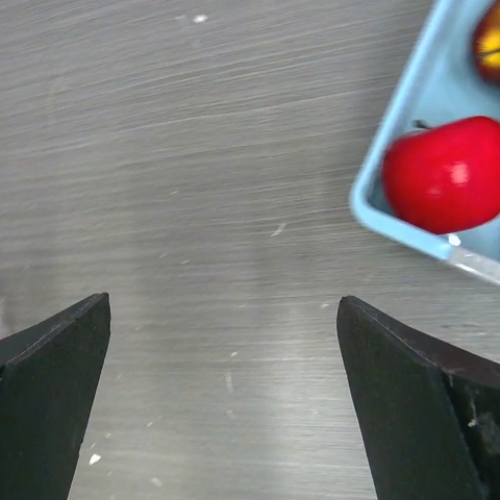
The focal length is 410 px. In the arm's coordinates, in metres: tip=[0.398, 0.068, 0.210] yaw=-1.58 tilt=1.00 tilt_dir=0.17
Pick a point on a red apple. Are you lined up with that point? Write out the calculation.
Red apple: at (447, 172)
Going straight down, the gripper lands at: (288, 300)
Error right in the picture: about 0.105 m
Error up in the picture: about 0.077 m
Picture right, in the arm's axes = (cos(yaw), sin(yaw)) = (cos(-1.58), sin(-1.58)) = (-0.009, -1.000)
Picture up, in the arm's axes = (-sin(yaw), cos(yaw)) = (1.000, -0.009)
Move = error right * picture right + error up * picture up = 0.105 * (-0.009, -1.000) + 0.077 * (1.000, -0.009) = (0.076, -0.106) m
Goal = tip + move = (0.398, 0.068) + (0.076, -0.106) = (0.474, -0.038) m
Distance to move = sqrt(0.076^2 + (-0.106)^2) = 0.130 m
Lined up (within 0.02 m)? 0.130 >= 0.02, so no
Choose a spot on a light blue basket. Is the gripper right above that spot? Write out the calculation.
Light blue basket: at (408, 89)
Going straight down, the gripper lands at: (288, 300)
Error right in the picture: about 0.086 m
Error up in the picture: about 0.129 m
Picture right, in the arm's axes = (cos(yaw), sin(yaw)) = (cos(-1.58), sin(-1.58)) = (-0.009, -1.000)
Picture up, in the arm's axes = (-sin(yaw), cos(yaw)) = (1.000, -0.009)
Move = error right * picture right + error up * picture up = 0.086 * (-0.009, -1.000) + 0.129 * (1.000, -0.009) = (0.128, -0.087) m
Goal = tip + move = (0.398, 0.068) + (0.128, -0.087) = (0.526, -0.019) m
Distance to move = sqrt(0.128^2 + (-0.087)^2) = 0.155 m
Lined up (within 0.02 m)? 0.155 >= 0.02, so no
